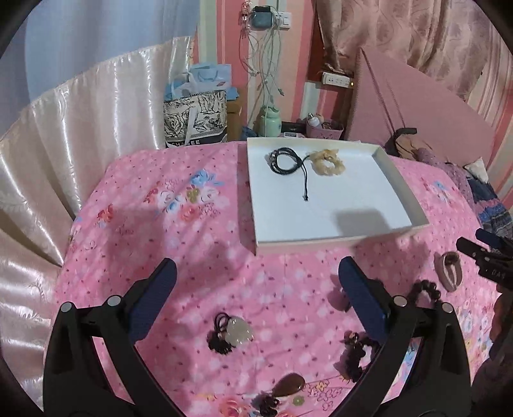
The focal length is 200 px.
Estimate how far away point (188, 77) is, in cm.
76.6
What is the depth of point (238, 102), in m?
0.694
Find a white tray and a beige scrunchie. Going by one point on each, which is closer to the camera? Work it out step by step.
White tray: at (367, 201), depth ≈ 32.7 cm
Beige scrunchie: at (317, 158), depth ≈ 37.3 cm
Comparison: 32.7 < 37.3
Closer to the camera: white tray
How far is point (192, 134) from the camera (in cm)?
59.1
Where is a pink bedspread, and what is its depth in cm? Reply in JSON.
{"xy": [180, 204], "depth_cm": 28.4}
